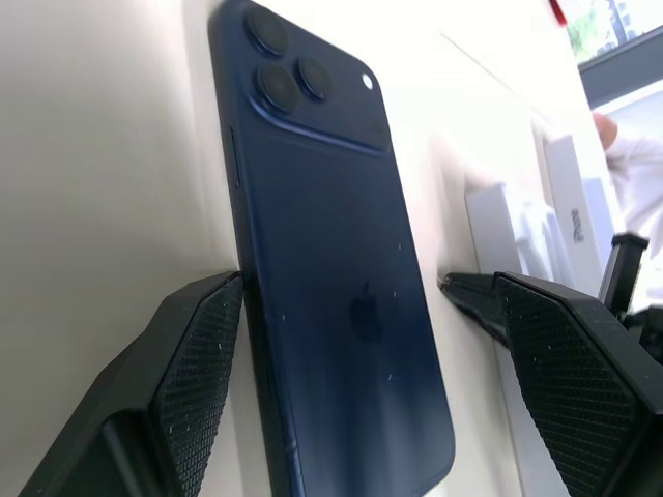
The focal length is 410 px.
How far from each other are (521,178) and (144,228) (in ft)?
0.93

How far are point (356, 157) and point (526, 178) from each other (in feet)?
0.73

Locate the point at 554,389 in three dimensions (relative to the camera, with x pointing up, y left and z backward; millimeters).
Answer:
(-27, -42, -77)

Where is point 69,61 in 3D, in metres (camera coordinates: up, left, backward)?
(0.041, 0.058, -0.088)

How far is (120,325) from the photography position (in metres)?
0.08

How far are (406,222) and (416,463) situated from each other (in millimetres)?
83

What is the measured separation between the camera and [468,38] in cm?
28.7

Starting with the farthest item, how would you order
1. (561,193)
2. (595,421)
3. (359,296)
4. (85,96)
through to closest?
1. (561,193)
2. (359,296)
3. (85,96)
4. (595,421)

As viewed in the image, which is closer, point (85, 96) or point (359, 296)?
point (85, 96)

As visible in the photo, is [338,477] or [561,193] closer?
[338,477]

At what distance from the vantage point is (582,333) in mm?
68

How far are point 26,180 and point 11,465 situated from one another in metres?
0.05

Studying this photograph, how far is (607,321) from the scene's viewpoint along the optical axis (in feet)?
0.23

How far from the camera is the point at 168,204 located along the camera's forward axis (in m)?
0.10

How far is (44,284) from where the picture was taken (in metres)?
0.07

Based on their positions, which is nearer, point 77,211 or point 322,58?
point 77,211

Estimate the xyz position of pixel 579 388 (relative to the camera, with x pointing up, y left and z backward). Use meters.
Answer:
(-0.024, -0.042, -0.069)

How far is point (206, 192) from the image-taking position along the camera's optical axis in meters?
0.10

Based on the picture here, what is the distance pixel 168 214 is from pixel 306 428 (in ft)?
0.20

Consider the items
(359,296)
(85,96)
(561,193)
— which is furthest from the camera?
(561,193)

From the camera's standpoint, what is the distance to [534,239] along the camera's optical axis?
0.22 meters

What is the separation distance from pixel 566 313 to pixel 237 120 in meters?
0.09

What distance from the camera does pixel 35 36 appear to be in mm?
84
